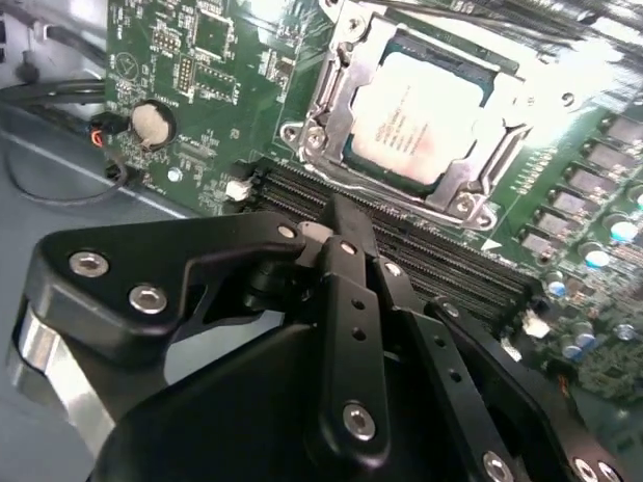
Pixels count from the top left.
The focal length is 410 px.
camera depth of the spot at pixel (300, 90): 176 mm
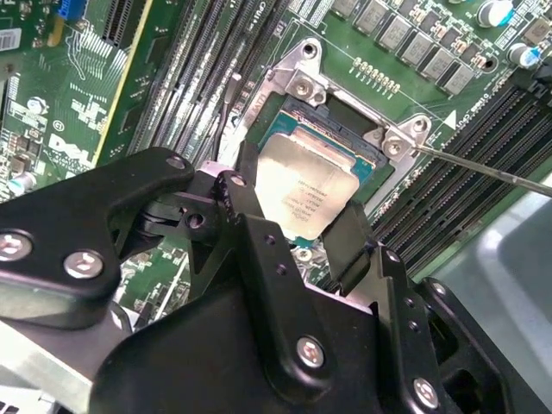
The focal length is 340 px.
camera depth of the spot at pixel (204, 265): 101 mm
